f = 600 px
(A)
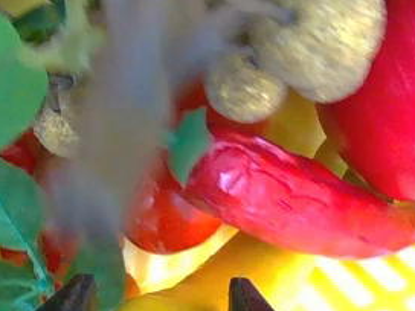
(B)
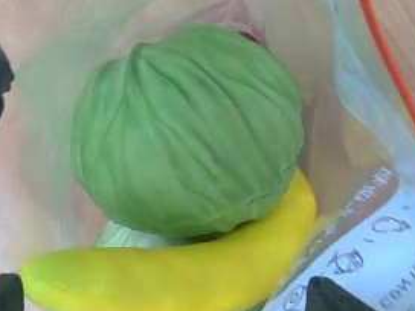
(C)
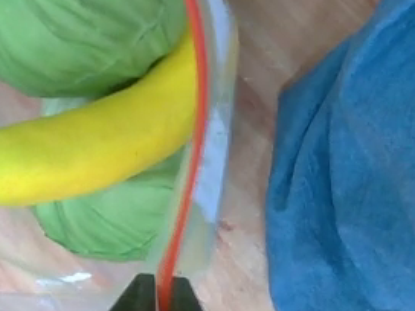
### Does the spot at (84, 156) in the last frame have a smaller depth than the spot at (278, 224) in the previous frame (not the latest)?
Yes

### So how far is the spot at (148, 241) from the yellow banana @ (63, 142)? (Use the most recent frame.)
87 mm

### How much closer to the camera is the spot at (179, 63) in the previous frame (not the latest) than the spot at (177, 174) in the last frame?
40 mm

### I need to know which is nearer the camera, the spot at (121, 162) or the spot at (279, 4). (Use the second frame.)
The spot at (121, 162)

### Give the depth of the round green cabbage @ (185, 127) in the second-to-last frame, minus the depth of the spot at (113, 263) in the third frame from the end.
67 mm

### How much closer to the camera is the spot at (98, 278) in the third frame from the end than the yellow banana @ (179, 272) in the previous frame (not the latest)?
68 mm

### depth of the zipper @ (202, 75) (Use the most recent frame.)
236 mm

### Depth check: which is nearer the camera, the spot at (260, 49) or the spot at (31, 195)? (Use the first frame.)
The spot at (260, 49)

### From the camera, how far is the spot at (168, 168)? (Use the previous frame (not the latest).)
216 mm

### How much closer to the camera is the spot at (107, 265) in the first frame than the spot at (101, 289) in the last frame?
214 mm

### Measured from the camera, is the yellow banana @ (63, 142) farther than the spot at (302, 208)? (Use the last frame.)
No

